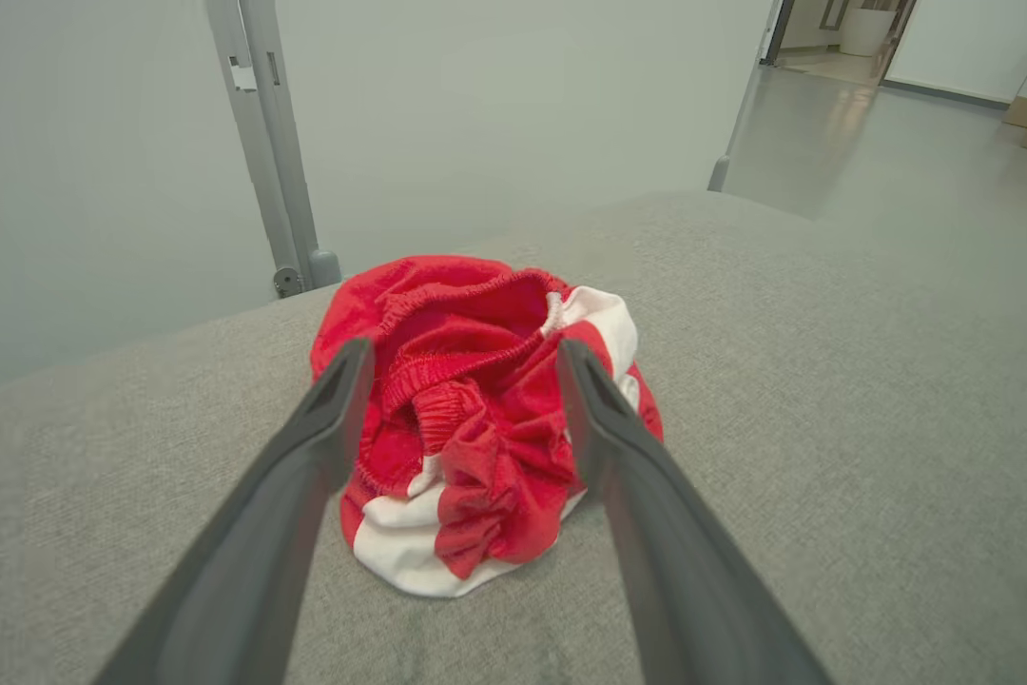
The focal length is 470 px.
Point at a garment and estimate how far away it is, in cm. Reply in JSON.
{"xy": [465, 488], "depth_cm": 16.9}
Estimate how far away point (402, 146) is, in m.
0.68
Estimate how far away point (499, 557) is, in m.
0.18
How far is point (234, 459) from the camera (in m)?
0.24
